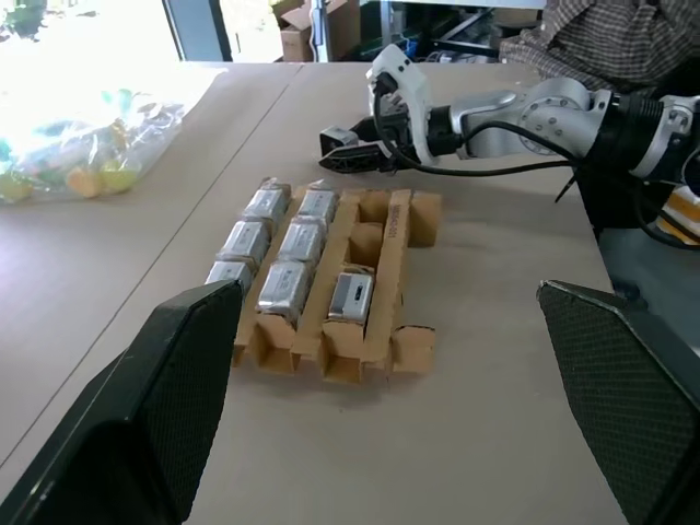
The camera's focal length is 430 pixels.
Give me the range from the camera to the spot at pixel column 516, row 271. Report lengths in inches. 13.0
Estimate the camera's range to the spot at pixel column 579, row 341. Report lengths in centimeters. 8.4
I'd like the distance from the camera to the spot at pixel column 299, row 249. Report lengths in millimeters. 310
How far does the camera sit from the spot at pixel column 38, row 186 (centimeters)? 45.5
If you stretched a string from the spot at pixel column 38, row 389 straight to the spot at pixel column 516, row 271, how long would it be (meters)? 0.346
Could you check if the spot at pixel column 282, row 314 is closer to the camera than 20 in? Yes
